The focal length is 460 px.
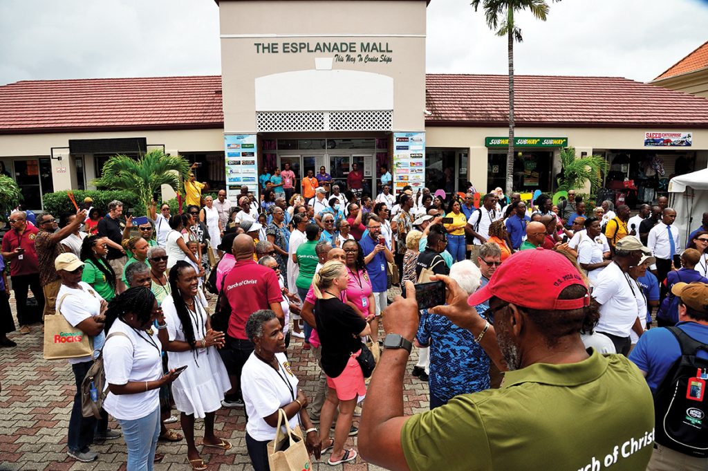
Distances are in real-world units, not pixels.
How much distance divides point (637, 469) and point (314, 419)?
3.79 m

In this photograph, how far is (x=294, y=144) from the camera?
725 inches

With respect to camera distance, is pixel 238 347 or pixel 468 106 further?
pixel 468 106

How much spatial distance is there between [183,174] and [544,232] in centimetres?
1115

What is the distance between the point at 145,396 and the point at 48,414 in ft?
8.36

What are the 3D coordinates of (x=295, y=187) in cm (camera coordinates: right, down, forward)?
(-226, -187, 1794)

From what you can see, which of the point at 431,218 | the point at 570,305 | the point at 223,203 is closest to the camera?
the point at 570,305

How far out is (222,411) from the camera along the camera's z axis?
5.09 meters

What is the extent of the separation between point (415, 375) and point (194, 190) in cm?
1076

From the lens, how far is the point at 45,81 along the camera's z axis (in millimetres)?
21250

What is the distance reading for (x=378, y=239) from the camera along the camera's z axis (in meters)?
7.00

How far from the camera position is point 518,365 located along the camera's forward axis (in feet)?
5.12

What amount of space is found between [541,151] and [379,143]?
282 inches

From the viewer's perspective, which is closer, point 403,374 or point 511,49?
point 403,374

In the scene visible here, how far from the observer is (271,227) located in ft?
27.2

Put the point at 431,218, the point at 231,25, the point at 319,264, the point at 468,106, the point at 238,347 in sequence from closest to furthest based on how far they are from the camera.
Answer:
the point at 238,347 < the point at 319,264 < the point at 431,218 < the point at 231,25 < the point at 468,106

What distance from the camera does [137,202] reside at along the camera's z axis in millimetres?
14234

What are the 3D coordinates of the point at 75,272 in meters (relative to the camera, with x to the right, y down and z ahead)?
(-2.49, 0.33, 4.14)

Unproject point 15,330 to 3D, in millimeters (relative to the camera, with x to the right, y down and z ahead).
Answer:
(-5585, 1574, 7660)

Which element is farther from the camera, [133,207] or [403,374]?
[133,207]

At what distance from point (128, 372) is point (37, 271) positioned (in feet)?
18.3

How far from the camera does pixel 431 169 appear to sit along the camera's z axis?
64.0ft

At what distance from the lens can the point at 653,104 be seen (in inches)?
792
